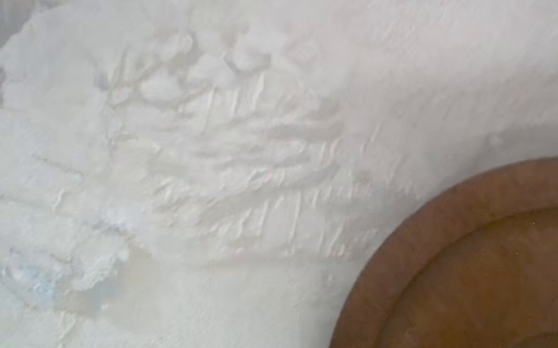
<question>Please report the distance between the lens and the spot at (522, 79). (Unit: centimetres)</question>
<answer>Approximately 10.2 cm</answer>
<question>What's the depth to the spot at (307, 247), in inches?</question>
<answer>Approximately 4.8 in</answer>
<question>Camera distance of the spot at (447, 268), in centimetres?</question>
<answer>Approximately 9.8 cm</answer>
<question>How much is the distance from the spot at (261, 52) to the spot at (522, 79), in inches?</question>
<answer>Approximately 2.7 in</answer>
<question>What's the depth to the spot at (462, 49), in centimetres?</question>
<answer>Approximately 10.9 cm</answer>
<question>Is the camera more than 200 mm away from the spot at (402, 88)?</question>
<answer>Nope</answer>
